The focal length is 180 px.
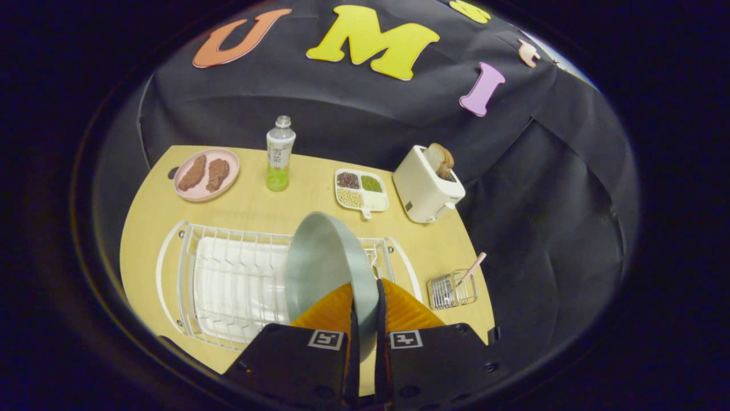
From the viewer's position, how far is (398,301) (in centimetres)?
10.2

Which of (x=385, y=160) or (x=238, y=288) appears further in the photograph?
(x=385, y=160)

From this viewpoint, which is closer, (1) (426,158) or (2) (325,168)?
(1) (426,158)

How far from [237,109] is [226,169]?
24.1cm

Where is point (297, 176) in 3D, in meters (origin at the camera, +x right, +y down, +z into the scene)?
(-0.220, -0.121, 0.516)

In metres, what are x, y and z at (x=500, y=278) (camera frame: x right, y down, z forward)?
(0.692, 0.409, 0.727)

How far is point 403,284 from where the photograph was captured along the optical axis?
1.344 feet

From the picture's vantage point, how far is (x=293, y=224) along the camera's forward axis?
402 mm

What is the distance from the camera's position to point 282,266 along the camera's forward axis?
1.053ft

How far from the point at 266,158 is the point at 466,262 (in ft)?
2.561

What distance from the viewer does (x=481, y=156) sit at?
0.809 m

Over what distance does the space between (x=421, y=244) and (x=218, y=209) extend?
1.855 feet

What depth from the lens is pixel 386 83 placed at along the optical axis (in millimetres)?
455

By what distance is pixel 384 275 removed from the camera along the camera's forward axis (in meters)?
0.398

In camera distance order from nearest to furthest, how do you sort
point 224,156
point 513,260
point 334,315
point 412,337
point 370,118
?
point 412,337, point 334,315, point 224,156, point 370,118, point 513,260

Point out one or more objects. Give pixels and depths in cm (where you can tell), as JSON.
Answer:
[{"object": "wooden table", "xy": [251, 200], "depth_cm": 39.3}, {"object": "white wire dish rack", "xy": [227, 279]}, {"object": "grey plate", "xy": [321, 262]}, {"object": "spoon", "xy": [472, 268]}]

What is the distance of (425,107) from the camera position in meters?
0.557

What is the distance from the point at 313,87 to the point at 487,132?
0.781m
